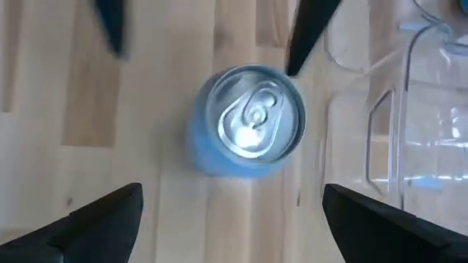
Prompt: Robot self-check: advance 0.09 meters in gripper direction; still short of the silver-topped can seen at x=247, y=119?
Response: no

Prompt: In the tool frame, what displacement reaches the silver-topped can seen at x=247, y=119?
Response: 0.009 meters right, 0.023 meters up and 0.036 meters forward

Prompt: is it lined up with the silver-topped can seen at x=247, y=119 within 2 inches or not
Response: yes

